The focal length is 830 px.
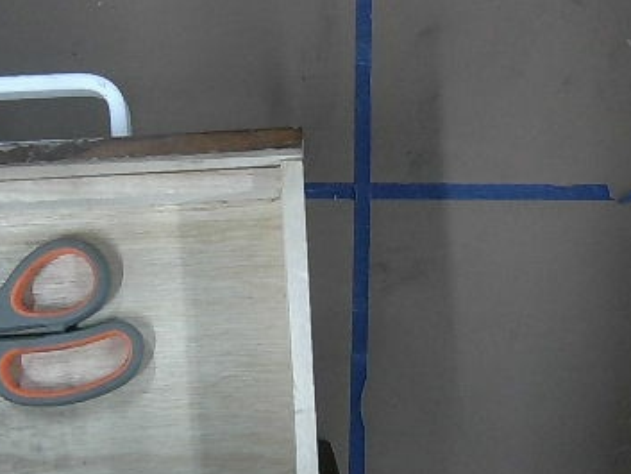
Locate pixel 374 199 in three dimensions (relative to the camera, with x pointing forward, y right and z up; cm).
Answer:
(51.7, 3.7, 2.3)

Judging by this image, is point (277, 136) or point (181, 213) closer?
point (277, 136)

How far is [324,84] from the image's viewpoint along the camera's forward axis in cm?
51.4

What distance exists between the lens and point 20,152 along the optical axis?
33.7cm

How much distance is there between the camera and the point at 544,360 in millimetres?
525

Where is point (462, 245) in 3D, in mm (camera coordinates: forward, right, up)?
(521, 92, -6)

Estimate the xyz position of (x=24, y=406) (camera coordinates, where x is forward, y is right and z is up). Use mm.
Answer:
(394, -142, -82)

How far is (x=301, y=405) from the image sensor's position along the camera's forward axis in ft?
1.179

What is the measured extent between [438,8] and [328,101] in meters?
0.087

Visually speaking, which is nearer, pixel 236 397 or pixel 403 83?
pixel 236 397

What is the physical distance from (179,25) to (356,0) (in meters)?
0.109

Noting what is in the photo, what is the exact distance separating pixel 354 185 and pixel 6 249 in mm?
215

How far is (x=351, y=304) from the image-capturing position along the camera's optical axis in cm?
51.9

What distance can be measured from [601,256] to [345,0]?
0.737ft

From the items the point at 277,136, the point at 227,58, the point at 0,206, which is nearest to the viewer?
the point at 277,136

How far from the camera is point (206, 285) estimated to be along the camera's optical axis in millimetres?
391

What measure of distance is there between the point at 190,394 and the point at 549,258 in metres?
0.252

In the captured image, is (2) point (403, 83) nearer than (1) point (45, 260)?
No

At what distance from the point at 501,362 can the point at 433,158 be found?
13.6 centimetres

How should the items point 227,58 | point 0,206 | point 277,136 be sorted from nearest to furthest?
point 277,136, point 0,206, point 227,58

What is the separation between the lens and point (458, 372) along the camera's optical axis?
52.4 centimetres

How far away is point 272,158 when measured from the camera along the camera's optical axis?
1.133 feet

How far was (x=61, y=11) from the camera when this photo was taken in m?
0.506
